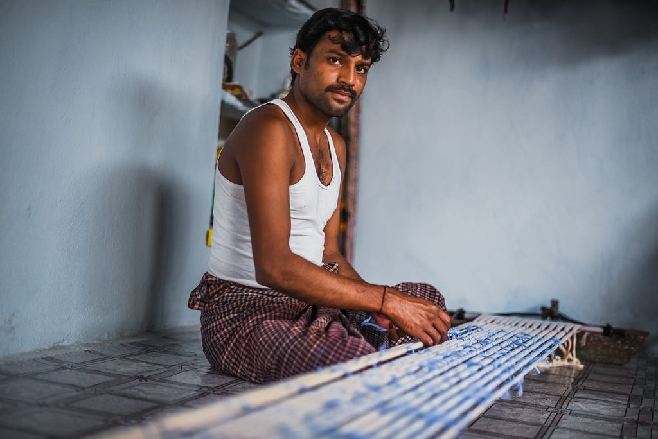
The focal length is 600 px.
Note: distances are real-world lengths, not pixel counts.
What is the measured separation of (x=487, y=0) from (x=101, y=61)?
2.58m

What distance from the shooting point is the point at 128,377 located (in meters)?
1.78

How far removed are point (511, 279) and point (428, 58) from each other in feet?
5.11

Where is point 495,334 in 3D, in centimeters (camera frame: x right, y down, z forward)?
(60, 42, 218)

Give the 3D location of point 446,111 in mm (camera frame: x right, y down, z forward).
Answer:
(773, -706, 3924)

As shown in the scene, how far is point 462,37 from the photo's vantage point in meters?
3.90

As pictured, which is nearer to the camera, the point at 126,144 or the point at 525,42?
the point at 126,144

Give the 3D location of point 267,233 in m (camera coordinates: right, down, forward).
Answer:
(-0.16, 0.04, 1.61)

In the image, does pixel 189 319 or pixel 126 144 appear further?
pixel 189 319

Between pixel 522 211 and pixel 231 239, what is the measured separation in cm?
226

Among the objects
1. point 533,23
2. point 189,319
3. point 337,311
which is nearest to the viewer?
point 337,311

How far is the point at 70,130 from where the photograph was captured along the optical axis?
2123 millimetres

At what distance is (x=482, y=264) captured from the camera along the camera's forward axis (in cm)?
373

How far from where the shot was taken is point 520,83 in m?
3.71

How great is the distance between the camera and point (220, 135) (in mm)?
3707

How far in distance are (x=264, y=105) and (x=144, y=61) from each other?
0.85 meters

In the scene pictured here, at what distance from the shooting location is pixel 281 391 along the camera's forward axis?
40.7 inches

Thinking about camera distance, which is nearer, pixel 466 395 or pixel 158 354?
pixel 466 395

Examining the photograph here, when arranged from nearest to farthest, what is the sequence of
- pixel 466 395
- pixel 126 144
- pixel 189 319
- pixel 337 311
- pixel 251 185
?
pixel 466 395 < pixel 251 185 < pixel 337 311 < pixel 126 144 < pixel 189 319

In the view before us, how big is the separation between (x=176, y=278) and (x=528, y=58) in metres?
2.49

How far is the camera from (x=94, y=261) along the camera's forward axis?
2275mm

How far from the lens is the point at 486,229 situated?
3.74 meters

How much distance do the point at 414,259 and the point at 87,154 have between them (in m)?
2.33
